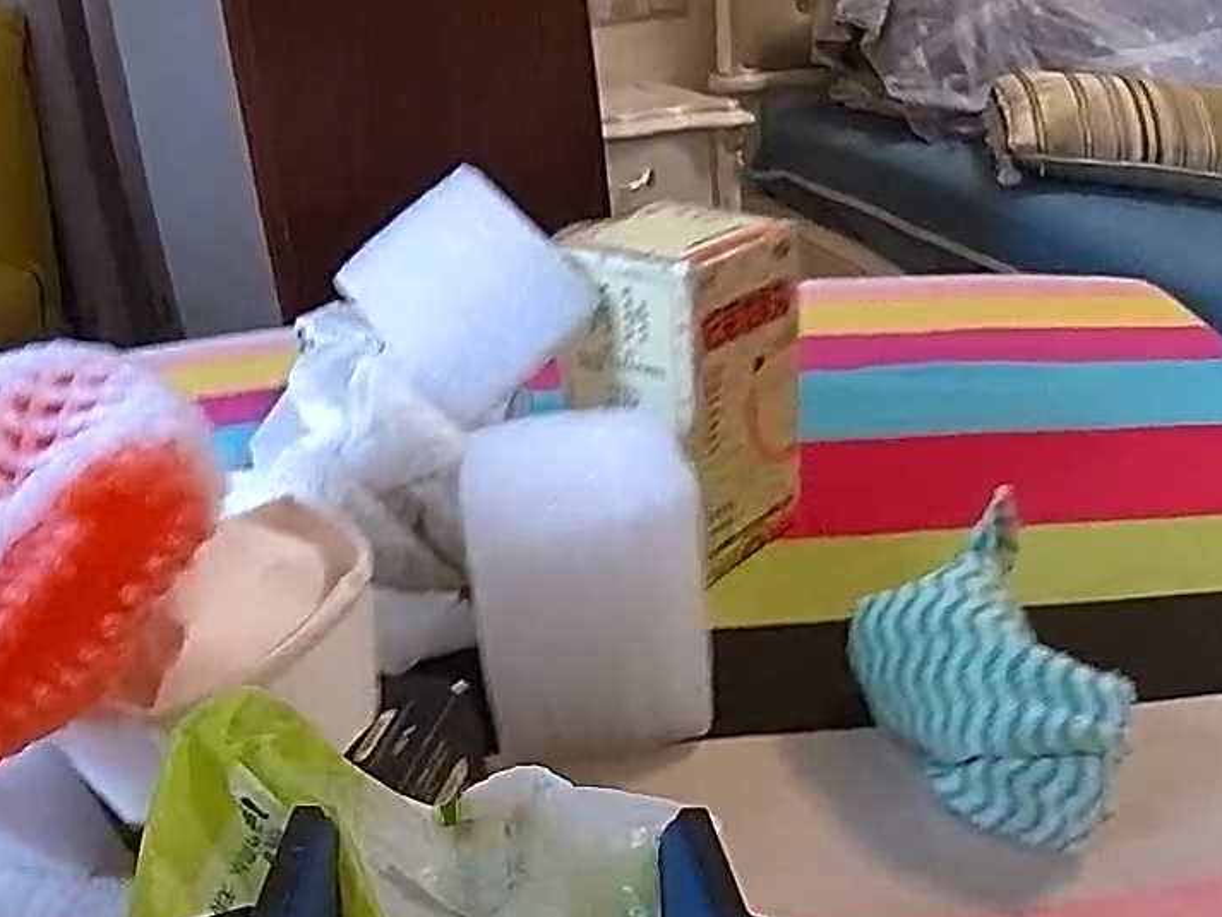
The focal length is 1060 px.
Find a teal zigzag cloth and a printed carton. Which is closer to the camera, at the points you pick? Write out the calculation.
Teal zigzag cloth: pixel (988, 686), depth ≈ 20.7 cm
Printed carton: pixel (705, 386), depth ≈ 27.3 cm
Comparison: 20.7 < 27.3
Closer: teal zigzag cloth
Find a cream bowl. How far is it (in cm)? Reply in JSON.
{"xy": [285, 617], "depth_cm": 20.1}
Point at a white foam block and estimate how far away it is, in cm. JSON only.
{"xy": [585, 592], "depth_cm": 22.8}
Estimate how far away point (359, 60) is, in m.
0.717
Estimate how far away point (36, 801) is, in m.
0.219
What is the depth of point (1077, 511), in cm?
31.3
